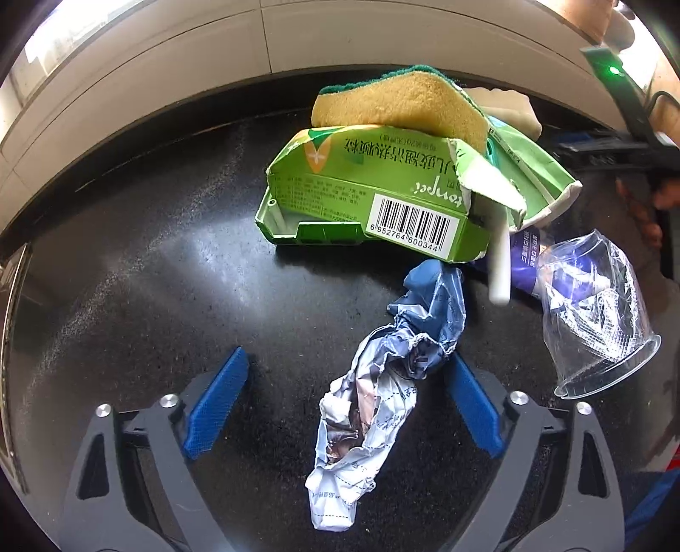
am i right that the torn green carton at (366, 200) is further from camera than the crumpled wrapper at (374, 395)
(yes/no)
yes

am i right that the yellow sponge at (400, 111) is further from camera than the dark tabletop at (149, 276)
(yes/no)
no

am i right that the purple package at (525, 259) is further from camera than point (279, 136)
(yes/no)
no

